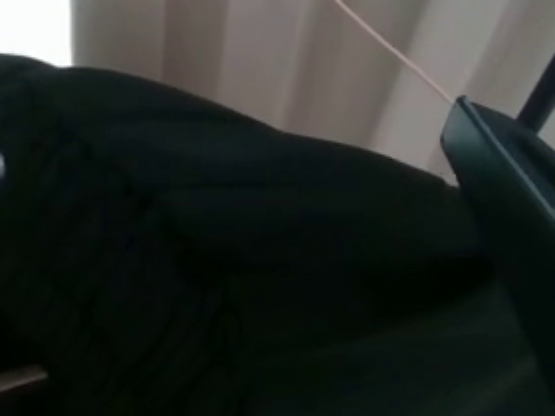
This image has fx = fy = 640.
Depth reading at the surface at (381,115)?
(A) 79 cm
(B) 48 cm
A
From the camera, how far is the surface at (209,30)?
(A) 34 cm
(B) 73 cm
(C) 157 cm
B
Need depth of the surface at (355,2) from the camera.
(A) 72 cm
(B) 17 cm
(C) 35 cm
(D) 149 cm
A
